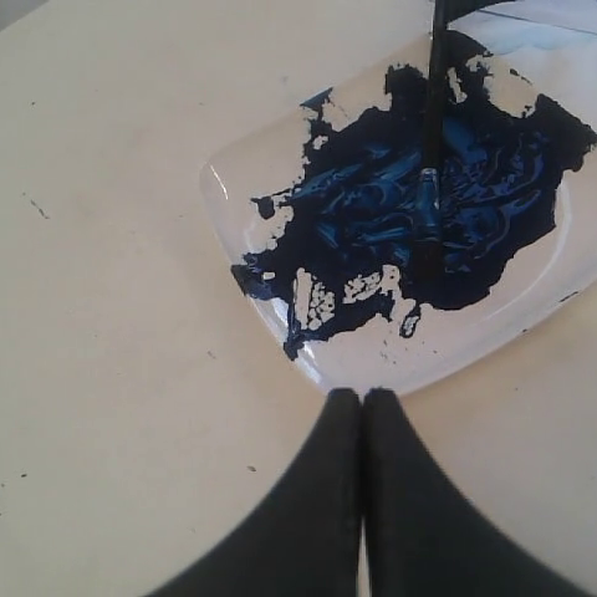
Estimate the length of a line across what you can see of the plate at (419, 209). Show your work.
Physical size ≈ 24.0 cm
Edges: (262, 318), (564, 109)
Apparent size = sqrt((564 - 262)^2 + (318 - 109)^2) = 367 px
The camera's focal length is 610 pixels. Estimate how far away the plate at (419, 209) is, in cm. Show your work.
Depth = focal length * physical size / apparent size = 610 * 24.0 / 367 = 39.9 cm
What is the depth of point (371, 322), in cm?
36.4
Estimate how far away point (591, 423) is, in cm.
31.4
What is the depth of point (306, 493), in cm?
8.0
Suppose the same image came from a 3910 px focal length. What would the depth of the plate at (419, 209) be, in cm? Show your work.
Depth = focal length * physical size / apparent size = 3910 * 24.0 / 367 = 255.7 cm
